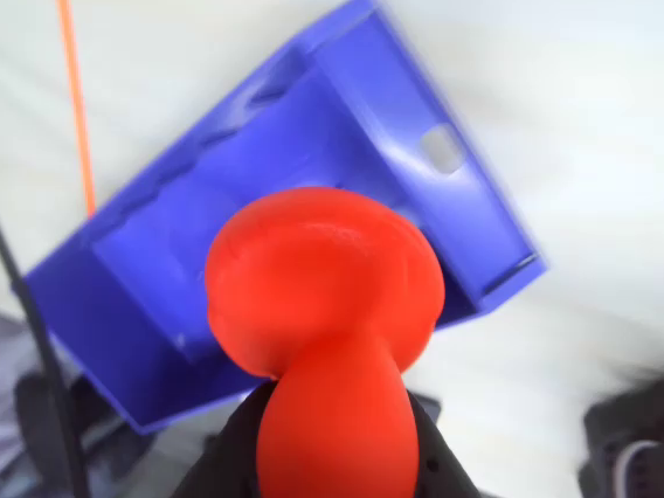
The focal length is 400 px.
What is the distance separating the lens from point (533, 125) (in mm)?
193

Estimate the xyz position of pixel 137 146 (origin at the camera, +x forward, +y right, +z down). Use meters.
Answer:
(0.242, -0.118, -0.062)

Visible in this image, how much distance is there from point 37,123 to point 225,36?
146mm

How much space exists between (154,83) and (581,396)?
0.930ft

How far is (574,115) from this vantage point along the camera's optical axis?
0.618 feet

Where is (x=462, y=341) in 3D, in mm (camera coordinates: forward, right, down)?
(220, 69, 50)

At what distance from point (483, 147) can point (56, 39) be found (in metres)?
0.256

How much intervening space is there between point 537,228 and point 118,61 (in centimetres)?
24.5

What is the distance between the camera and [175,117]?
0.232 metres

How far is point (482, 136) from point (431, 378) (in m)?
0.129

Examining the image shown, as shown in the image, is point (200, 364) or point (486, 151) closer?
point (486, 151)

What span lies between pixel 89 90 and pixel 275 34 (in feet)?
0.408

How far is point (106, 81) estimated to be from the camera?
0.789 ft

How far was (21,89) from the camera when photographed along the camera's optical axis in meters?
0.258

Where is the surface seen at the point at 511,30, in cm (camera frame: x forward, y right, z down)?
(18.6, 7.6, -9.3)

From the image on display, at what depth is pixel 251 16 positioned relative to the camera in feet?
0.696

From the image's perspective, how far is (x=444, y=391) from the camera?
8.94 inches

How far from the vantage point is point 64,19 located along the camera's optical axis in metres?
0.241

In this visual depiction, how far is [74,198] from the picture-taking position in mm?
263
